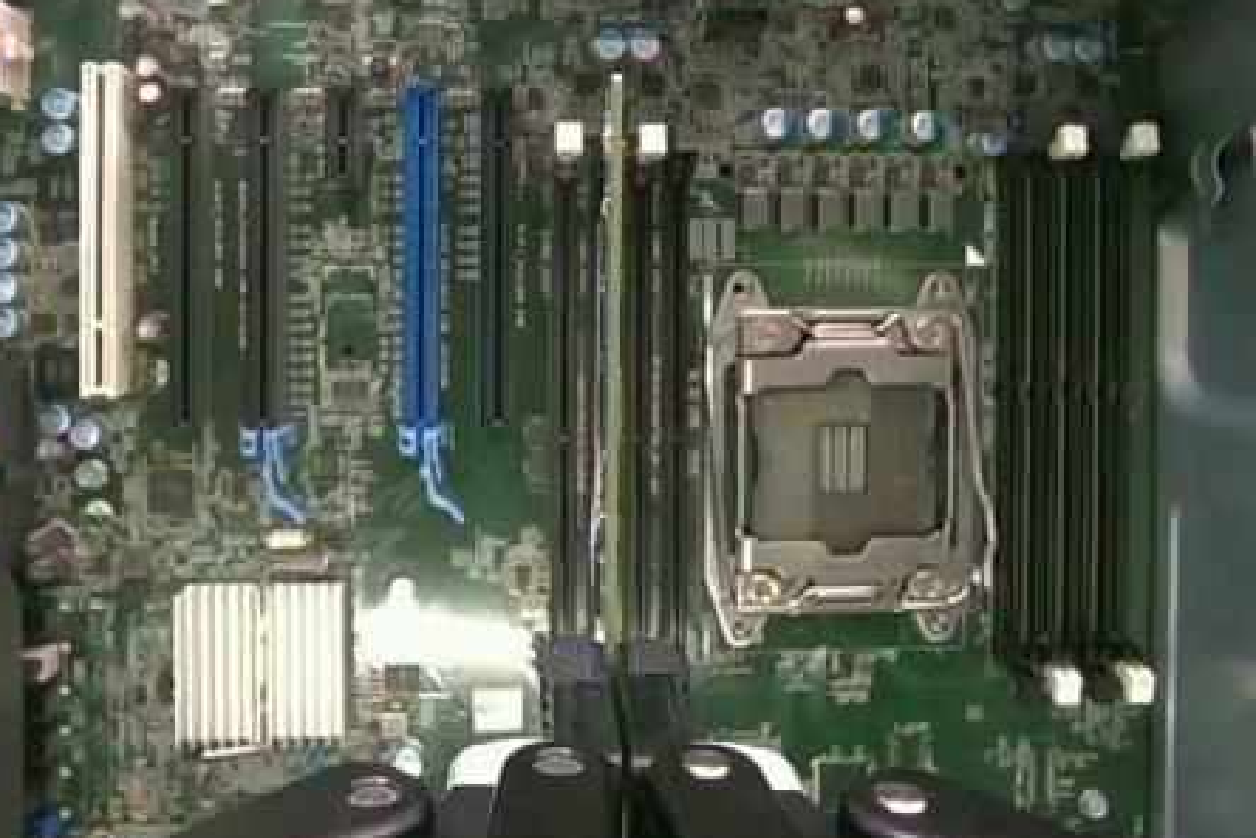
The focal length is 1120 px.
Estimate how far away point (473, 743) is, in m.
0.30
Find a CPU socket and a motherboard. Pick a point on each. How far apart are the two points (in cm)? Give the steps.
CPU socket: at (847, 488), depth ≈ 31.0 cm
Motherboard: at (476, 301), depth ≈ 30.5 cm
Gap in the image plane ≈ 11.5 cm
Depth gap = 31.0 - 30.5 = 0.5 cm
Total distance = sqrt(gap in the image plane^2 + depth gap^2) = sqrt(11.5^2 + 0.5^2) = 11.5 cm
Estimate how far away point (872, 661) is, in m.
0.31
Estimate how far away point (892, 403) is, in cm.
31.0
